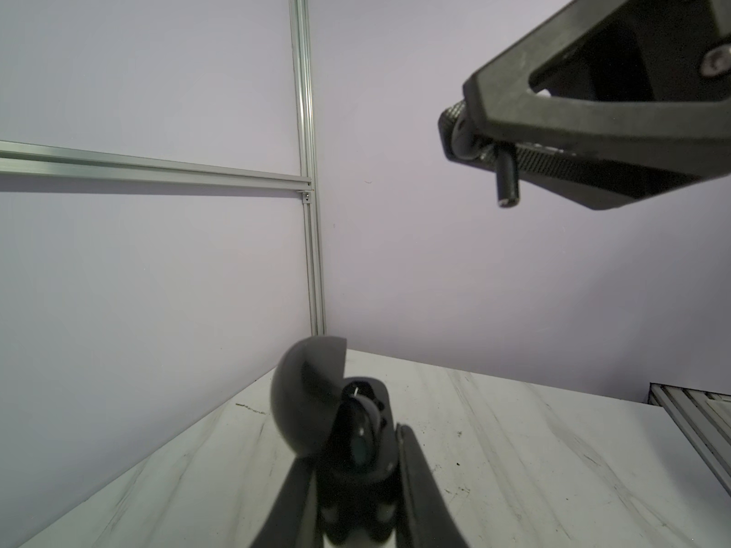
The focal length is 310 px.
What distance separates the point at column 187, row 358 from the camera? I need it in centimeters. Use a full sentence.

The distance between the lens and the point at column 187, row 358 is 52.7 centimetres.

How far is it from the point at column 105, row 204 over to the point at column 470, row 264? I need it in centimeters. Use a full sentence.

The distance separating the point at column 105, row 204 and the point at column 470, row 264 is roughly 64.4 centimetres.

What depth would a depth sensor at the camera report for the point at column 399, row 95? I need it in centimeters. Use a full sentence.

From where the picture was taken, the point at column 399, row 95 is about 67.4 centimetres away.

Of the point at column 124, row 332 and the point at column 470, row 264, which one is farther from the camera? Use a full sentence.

Of the point at column 470, row 264 and the point at column 124, row 332, the more distant from the viewpoint is the point at column 470, row 264.

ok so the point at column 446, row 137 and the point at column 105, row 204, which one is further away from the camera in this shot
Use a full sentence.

Comparing the point at column 446, row 137 with the point at column 105, row 204, the object at greater depth is the point at column 105, row 204.

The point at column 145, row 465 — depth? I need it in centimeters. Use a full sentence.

From the lens, the point at column 145, row 465 is about 43.1 centimetres away.

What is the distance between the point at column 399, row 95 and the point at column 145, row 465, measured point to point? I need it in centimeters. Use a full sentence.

distance from the point at column 399, row 95 to the point at column 145, row 465 is roughly 76.7 centimetres

